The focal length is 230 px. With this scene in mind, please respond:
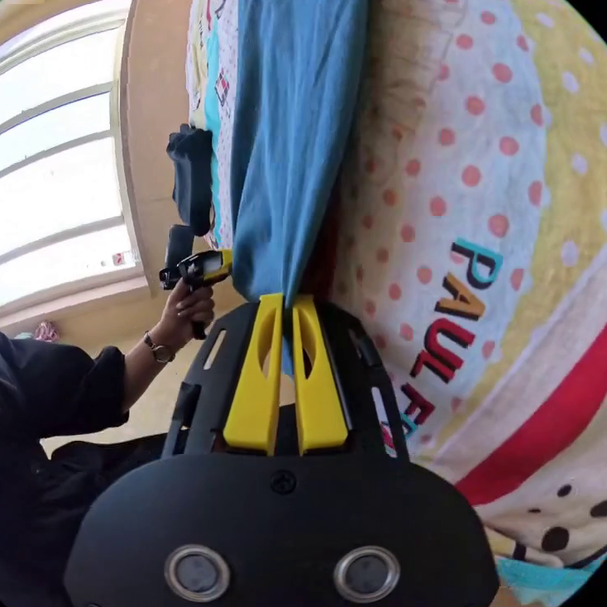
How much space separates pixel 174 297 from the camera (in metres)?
0.321

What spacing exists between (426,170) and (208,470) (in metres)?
0.105

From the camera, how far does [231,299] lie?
152.5 centimetres

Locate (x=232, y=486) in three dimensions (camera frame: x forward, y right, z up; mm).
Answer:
(41, -15, -42)

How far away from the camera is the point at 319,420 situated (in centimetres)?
6.5

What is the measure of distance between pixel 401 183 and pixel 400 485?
9.0 centimetres

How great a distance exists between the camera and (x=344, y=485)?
0.143 ft

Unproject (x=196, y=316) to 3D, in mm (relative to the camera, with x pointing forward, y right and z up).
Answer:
(335, -166, -20)

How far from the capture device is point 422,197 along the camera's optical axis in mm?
67

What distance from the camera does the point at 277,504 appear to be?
0.129 ft

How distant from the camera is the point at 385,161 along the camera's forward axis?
0.073 m

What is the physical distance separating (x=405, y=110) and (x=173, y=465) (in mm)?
125

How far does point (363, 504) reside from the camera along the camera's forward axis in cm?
4.0

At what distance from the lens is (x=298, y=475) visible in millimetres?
45

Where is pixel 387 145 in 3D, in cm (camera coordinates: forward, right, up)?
(7.0, 3.2, 5.7)
